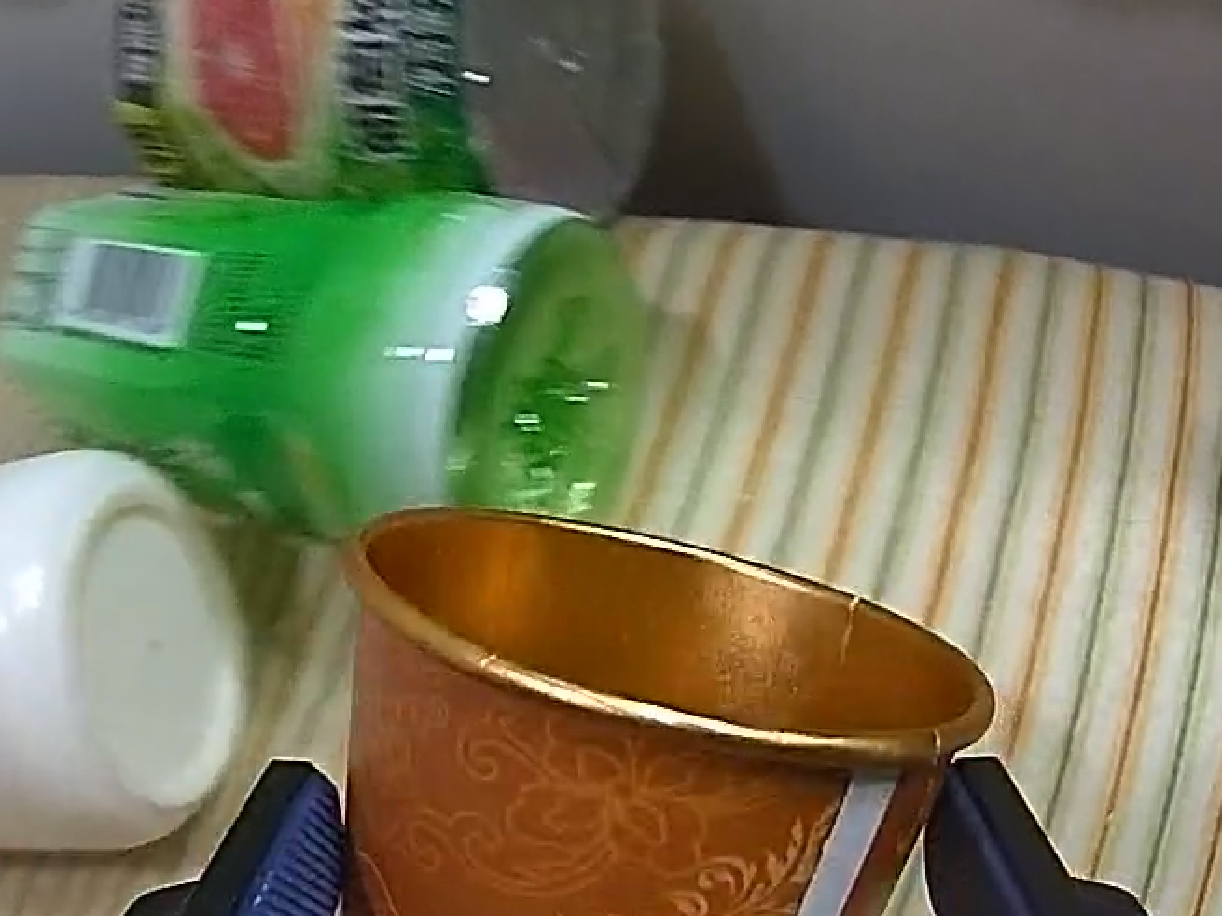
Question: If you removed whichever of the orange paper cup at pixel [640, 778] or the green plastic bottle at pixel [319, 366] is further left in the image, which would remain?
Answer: the orange paper cup

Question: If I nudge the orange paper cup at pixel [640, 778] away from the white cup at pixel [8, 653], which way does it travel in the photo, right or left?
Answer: right

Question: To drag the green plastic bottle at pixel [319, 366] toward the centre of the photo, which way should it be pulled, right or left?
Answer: right

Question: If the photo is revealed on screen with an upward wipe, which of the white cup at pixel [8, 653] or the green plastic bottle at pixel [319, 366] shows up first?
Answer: the white cup

